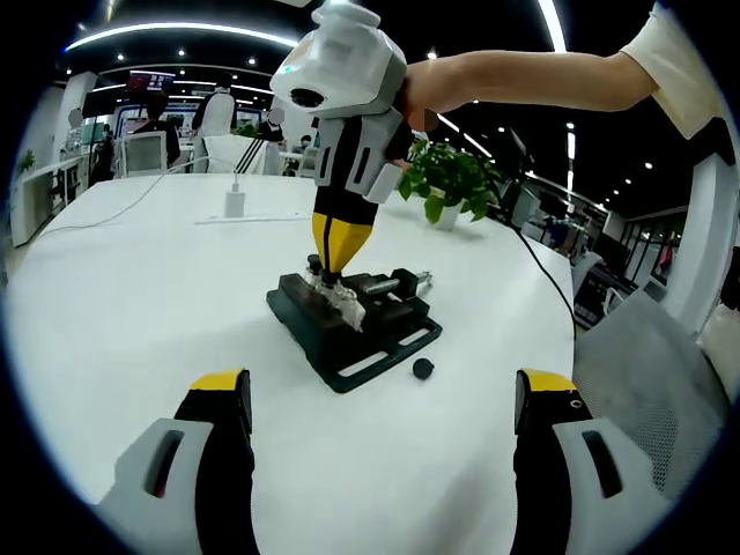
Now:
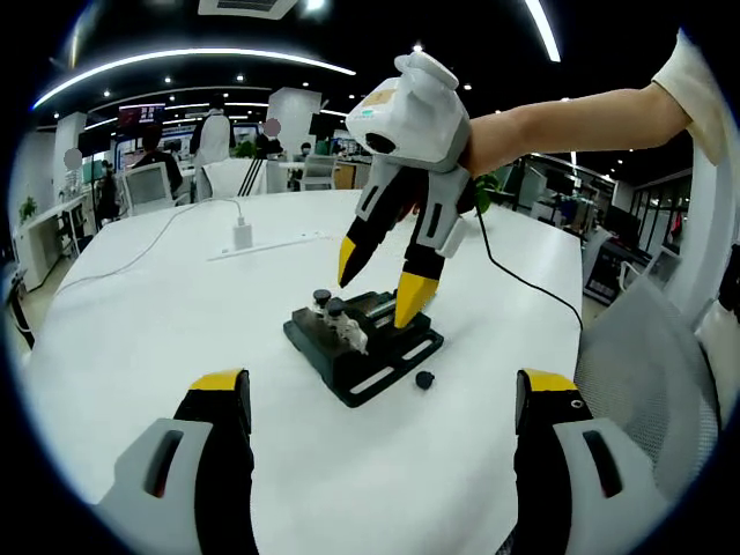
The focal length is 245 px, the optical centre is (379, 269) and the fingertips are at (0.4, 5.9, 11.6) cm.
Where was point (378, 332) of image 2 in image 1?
[376, 310]
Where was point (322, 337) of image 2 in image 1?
[313, 304]
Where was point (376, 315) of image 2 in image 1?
[374, 292]
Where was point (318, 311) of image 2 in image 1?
[310, 278]
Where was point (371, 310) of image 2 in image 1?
[369, 287]
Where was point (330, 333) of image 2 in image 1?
[322, 302]
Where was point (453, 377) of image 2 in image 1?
[451, 368]
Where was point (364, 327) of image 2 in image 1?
[362, 300]
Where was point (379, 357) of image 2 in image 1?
[372, 342]
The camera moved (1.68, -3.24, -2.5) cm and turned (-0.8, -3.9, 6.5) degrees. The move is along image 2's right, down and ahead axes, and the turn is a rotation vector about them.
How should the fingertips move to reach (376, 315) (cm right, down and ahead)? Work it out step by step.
In image 1: (374, 292)
Lens distortion: small
Corrected for the turn = (374, 292) rotated by (0.8, 3.9, -6.5) degrees = (393, 288)
Disparity in y = 288 − 315 = -27 px
Pixels from centre = 288 − 269 = 19 px
Depth = (focal length × move down − pixels from centre × move ahead) ÷ disparity = (245 × (-3.24) − 19 × (-2.5)) ÷ (-27) = (-793.8 − (-47.5)) ÷ (-27) = -746.3 ÷ (-27) = 27.6 cm
Right of the camera = (x − centre x) × depth ÷ focal length = (376 − 379) × 27.6 ÷ 245 = -0.3 cm
Down from the camera = (y − centre y) × depth ÷ focal length = (315 − 269) × 27.6 ÷ 245 = 5.2 cm
From the fingertips = (right, down, depth) − fingertips = (-0.3, 5.2, 27.6) − (0.4, 5.9, 11.6) = (-0.7, -0.7, 16.0) cm
Would the fingertips close on that exact spot? no
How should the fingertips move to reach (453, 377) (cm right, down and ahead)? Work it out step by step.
In image 1: (451, 368)
Lens distortion: small
Corrected for the turn = (451, 368) rotated by (0.8, 3.9, -6.5) degrees = (480, 357)
Disparity in x = 480 − 453 = 27 px
Pixels from centre = 480 − 379 = 101 px
Depth = (focal length × move right − pixels from centre × move ahead) ÷ disparity = (245 × 1.68 − 101 × (-2.5)) ÷ 27 = (411.6 − (-252.5)) ÷ 27 = 664.1 ÷ 27 = 24.6 cm
Right of the camera ≈ 8.3 cm
Down from the camera ≈ 12.1 cm
From the fingertips = (right, down, depth) − fingertips = (8.3, 12.1, 24.6) − (0.4, 5.9, 11.6) = (7.9, 6.2, 13.0) cm
Would the fingertips close on that exact spot? no
